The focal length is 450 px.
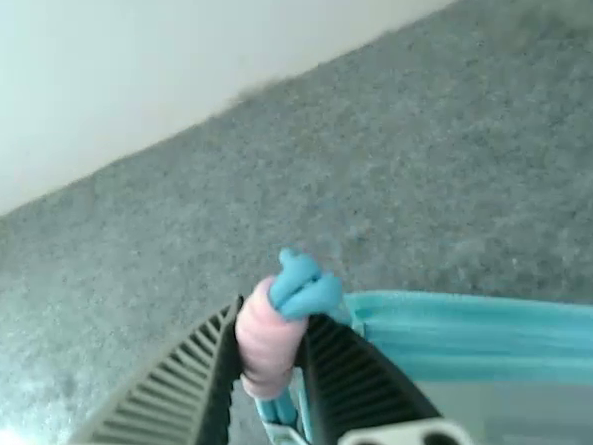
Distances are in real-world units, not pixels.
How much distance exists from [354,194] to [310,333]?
254 millimetres

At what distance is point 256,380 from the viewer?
0.350 ft

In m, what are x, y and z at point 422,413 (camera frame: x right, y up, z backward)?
(0.022, -0.033, -0.077)

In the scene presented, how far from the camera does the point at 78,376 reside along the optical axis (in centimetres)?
31.7

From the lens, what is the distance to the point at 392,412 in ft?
0.259

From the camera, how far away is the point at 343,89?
1.428ft

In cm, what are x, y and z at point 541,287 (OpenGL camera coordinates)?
(14.4, -3.8, -26.5)

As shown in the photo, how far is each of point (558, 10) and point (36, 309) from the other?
0.525 metres

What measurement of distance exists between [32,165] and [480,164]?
400 millimetres

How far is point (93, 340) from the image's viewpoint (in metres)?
0.333

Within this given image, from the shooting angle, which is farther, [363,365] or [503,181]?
[503,181]

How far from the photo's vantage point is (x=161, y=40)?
0.399 m

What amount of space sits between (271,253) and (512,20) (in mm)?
319

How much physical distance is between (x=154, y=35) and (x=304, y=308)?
373 millimetres

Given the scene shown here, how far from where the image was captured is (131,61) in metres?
0.402

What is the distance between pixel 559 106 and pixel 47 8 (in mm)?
402

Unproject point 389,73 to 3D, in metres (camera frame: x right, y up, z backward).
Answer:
(0.088, 0.141, -0.430)

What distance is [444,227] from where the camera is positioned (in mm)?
309

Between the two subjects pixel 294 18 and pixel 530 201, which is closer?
pixel 530 201

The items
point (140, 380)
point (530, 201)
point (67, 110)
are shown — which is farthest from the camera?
point (67, 110)

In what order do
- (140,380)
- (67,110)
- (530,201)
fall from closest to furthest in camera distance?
(140,380), (530,201), (67,110)

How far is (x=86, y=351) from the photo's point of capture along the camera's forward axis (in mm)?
328

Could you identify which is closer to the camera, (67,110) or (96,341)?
(96,341)
